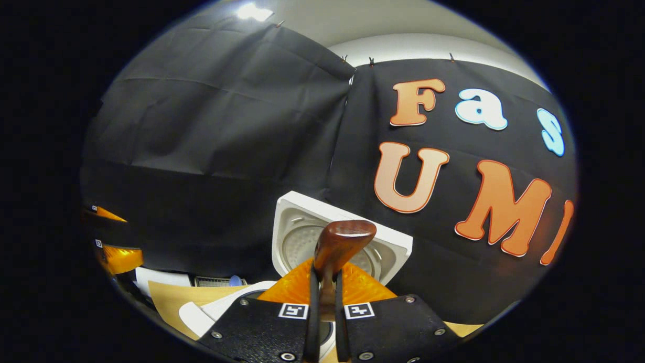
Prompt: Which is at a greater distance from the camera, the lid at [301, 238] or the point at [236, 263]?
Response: point at [236, 263]

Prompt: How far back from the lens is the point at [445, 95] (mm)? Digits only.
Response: 478

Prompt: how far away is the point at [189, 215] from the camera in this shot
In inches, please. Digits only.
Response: 23.9

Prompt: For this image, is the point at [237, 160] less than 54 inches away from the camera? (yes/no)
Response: Yes

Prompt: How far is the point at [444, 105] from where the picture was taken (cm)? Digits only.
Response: 48.6

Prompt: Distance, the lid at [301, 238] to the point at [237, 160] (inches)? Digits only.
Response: 25.3

